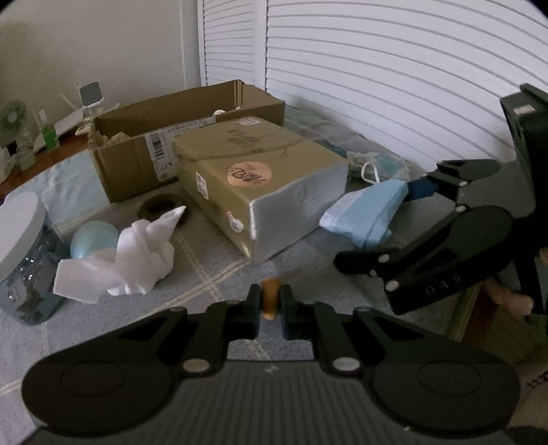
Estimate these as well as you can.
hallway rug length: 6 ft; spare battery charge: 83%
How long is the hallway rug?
6 ft
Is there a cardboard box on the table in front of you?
Yes, there is a cardboard box on the table.
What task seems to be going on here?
Picking up objects from a cluttered table
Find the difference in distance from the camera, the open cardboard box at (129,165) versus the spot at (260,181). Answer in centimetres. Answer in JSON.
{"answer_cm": 6}
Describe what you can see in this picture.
Black gripper fingers reach over a grey wood-grain table holding cardboard boxes, a crumpled white cloth, a pale blue round object and other items, with another black robotic gripper at the right.
